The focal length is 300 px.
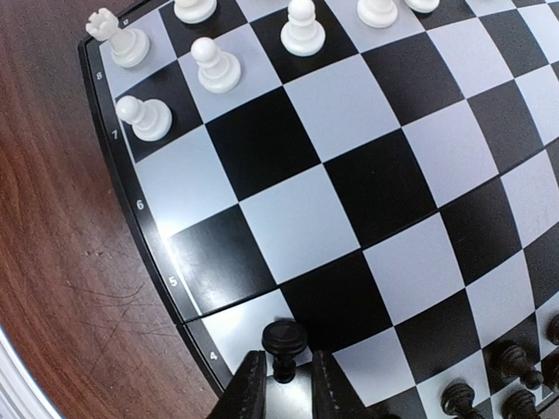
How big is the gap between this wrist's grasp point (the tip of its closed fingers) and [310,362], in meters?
0.01

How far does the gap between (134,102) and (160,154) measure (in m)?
0.03

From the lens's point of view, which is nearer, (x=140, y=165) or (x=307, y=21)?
(x=307, y=21)

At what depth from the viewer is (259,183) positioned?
10.1cm

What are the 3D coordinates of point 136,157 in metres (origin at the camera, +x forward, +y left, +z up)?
(0.104, 0.057, 0.019)

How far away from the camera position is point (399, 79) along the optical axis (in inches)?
3.78

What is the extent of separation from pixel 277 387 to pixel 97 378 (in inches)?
4.26

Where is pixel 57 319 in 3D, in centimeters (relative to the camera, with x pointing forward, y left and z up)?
(12.6, 12.9, -6.4)

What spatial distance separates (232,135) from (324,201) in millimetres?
39

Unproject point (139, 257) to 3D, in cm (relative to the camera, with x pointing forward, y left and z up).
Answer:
(12.1, 6.5, -2.3)

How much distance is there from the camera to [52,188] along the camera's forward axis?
0.408 feet

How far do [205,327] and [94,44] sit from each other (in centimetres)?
13.6

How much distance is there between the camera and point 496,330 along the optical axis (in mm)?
94

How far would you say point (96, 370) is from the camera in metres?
0.12

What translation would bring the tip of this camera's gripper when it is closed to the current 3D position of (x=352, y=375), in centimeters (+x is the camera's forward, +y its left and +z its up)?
(0.7, -2.5, -1.0)

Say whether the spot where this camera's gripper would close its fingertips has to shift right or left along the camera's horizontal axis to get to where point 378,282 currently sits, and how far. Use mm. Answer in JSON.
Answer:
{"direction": "right", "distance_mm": 31}

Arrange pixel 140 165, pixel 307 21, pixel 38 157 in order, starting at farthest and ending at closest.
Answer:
pixel 38 157 > pixel 140 165 > pixel 307 21

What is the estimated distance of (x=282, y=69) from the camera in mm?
99

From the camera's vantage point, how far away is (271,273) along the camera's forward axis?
0.10 meters

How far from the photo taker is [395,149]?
3.81 inches

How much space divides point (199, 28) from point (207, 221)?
0.08 meters

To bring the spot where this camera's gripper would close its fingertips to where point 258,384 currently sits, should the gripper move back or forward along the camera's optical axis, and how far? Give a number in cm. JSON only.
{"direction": "back", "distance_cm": 1.8}

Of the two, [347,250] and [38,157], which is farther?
[38,157]

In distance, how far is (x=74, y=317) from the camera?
0.12m

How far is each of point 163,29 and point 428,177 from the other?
12.1cm

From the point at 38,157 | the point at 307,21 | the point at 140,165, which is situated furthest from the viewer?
the point at 38,157
